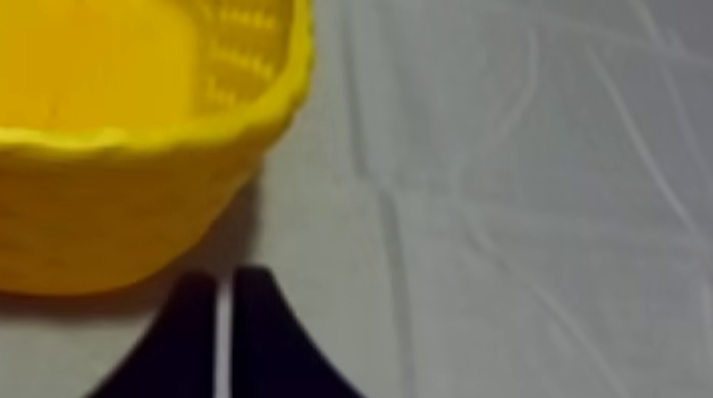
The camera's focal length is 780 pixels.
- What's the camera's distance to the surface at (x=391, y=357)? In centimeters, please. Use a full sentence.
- From the lens, the surface at (x=391, y=357) is about 30.9 cm away.
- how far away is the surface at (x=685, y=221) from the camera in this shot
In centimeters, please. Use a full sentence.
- The distance between the lens and the surface at (x=685, y=221) is 42.5 cm.
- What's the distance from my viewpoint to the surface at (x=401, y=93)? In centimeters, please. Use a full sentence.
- The distance between the lens and the surface at (x=401, y=93) is 40.7 cm.
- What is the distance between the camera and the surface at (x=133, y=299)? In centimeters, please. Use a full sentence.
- The surface at (x=133, y=299) sits 28.5 cm from the camera.
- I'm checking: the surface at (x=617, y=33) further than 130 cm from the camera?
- no
